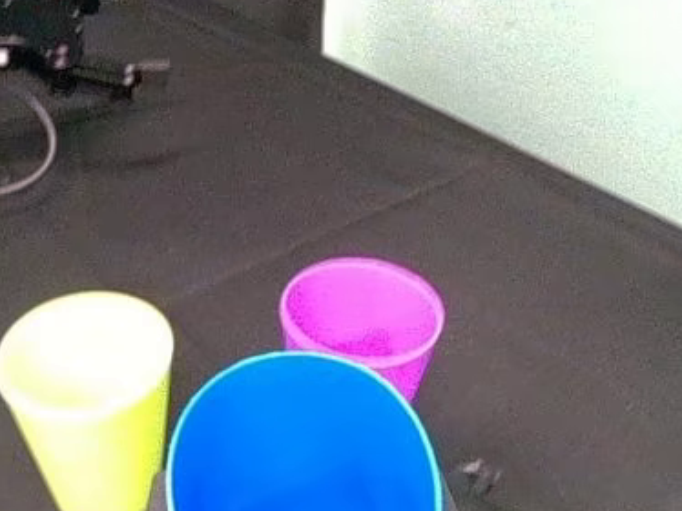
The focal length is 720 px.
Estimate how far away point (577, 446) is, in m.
0.335
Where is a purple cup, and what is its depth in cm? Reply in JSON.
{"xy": [360, 309], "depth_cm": 32.2}
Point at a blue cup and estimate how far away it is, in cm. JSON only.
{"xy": [303, 473], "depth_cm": 18.9}
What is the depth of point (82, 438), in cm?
24.4
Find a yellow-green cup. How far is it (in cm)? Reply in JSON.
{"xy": [84, 364], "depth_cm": 28.5}
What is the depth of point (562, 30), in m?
0.785
